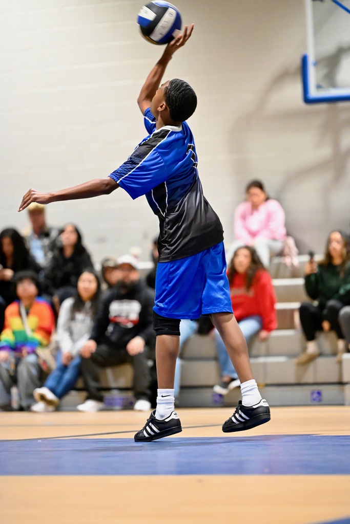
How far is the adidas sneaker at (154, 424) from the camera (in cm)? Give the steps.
Edges: (134, 437), (180, 423)
Real size across the line of sight ≈ 23.5 cm
Size in pixels = √((180 - 134)² + (437 - 423)²) = 48 px
Focal length ≈ 2180 px
Distance from the camera = focal length × real size / size in pixels = 2180 × 23.5 / 48 = 1067.3 cm
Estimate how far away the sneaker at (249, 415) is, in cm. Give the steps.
Edges: (222, 425), (270, 419)
Real size across the line of sight ≈ 23.1 cm
Size in pixels = √((270 - 222)² + (425 - 419)²) = 48 px
Distance from the camera = focal length × real size / size in pixels = 2180 × 23.1 / 48 = 1049.1 cm
